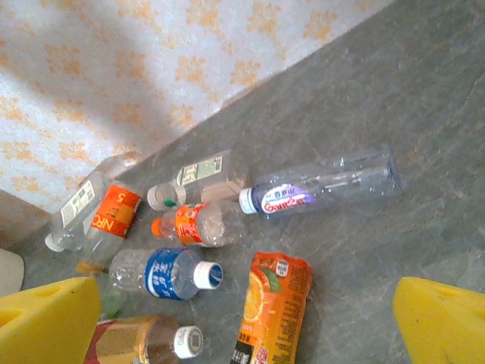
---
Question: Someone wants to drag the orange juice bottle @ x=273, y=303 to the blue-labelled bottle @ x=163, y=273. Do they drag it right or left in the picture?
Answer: Left

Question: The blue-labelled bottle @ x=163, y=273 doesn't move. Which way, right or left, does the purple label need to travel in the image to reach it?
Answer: Left

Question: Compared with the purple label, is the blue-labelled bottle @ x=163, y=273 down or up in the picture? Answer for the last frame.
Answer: Down

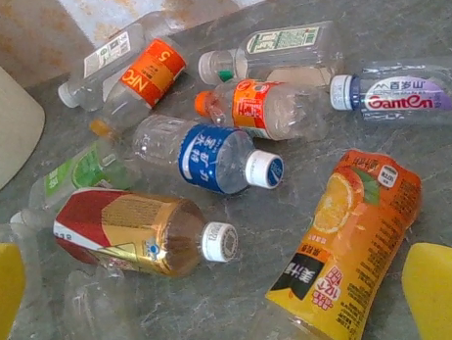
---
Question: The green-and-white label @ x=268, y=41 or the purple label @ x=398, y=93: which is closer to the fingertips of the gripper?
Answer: The purple label

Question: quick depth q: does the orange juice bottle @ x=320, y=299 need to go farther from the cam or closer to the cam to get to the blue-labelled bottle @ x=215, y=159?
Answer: Farther

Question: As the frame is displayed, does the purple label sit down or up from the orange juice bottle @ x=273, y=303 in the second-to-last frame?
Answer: Up

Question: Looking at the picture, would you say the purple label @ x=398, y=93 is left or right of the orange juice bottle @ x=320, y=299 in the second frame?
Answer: Right

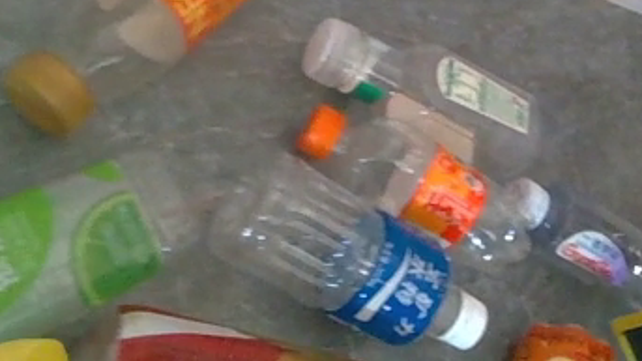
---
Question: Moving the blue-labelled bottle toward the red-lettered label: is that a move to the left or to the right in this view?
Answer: Right

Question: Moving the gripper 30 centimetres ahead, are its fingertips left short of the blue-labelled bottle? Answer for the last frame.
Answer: No

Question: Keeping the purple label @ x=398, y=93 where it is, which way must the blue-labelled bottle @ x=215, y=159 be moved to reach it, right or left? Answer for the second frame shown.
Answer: Right

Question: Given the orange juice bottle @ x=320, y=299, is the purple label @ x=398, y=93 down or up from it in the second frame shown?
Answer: Up

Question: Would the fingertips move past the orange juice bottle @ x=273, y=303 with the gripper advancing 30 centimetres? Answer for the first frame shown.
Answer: Yes

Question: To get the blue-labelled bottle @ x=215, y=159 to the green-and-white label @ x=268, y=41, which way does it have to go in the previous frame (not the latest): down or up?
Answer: Up

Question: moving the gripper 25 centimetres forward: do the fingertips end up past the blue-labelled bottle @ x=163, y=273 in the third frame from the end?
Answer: Yes

